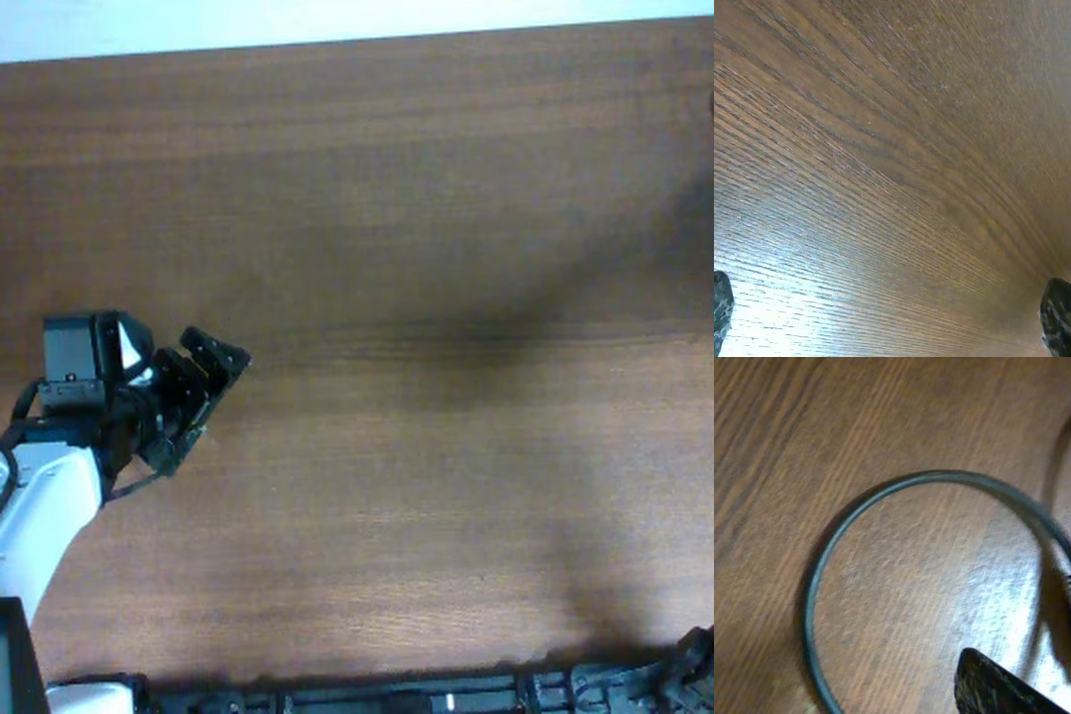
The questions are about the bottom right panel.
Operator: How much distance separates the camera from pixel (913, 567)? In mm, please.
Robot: 165 mm
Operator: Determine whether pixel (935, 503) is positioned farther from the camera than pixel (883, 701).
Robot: yep
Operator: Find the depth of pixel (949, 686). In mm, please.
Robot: 159 mm
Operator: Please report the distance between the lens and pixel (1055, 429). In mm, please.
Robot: 196 mm
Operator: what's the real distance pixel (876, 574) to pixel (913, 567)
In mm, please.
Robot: 17 mm
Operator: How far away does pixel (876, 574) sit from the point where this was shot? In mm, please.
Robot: 161 mm
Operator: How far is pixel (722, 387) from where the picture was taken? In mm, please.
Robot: 162 mm
